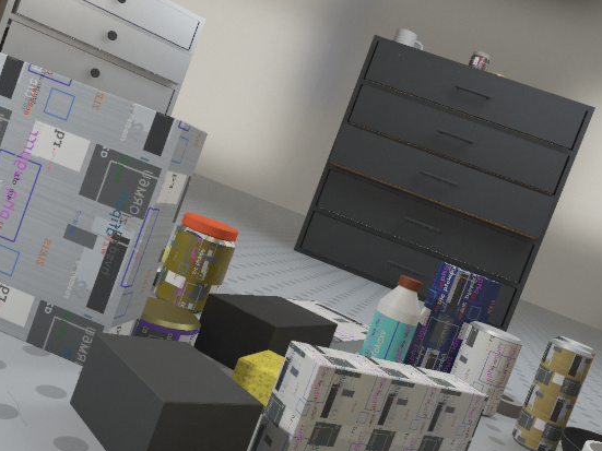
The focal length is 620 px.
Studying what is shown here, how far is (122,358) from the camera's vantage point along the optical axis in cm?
40.4

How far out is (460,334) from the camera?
863mm

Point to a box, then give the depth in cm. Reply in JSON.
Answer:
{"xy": [449, 317], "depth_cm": 84.8}

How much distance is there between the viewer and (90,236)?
0.510 m

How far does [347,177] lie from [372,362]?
156.0cm

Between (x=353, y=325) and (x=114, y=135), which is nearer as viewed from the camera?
(x=114, y=135)

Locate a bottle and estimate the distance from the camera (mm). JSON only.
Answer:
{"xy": [393, 322], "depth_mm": 800}

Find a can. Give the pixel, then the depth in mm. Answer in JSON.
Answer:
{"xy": [552, 396], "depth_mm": 720}

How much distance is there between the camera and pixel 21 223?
519 millimetres

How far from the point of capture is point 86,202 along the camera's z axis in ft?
1.674

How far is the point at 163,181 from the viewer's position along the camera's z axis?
50.0 centimetres

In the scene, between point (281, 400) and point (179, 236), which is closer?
point (281, 400)

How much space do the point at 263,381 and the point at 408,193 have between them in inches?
58.85

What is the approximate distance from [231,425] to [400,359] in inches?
17.76

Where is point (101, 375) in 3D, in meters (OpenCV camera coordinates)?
(-0.131, 0.098, 0.417)

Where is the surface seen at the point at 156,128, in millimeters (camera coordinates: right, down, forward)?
(-113, -76, 501)

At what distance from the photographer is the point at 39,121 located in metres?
0.517

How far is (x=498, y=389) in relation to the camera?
80.5 centimetres

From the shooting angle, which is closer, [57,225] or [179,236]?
[57,225]

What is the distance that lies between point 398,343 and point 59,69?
150.3 centimetres
